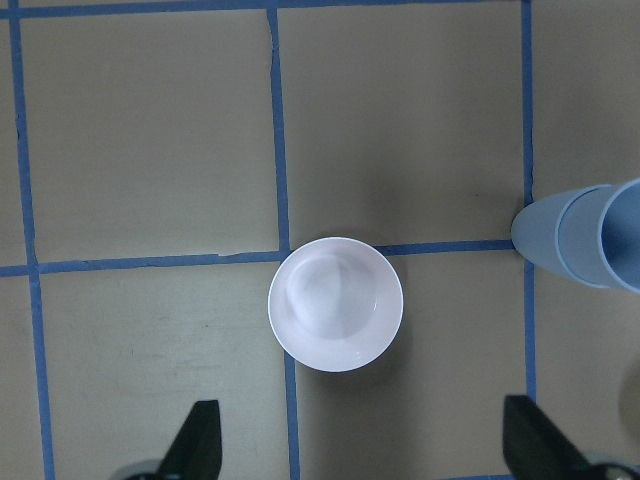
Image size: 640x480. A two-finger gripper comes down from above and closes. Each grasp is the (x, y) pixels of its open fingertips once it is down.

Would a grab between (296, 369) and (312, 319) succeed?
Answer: Yes

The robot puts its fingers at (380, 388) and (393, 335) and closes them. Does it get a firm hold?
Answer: No

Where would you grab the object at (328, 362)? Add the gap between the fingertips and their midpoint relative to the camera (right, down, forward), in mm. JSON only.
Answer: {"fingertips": [[353, 323], [384, 359]], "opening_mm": 46, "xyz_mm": [42, 98, 443]}

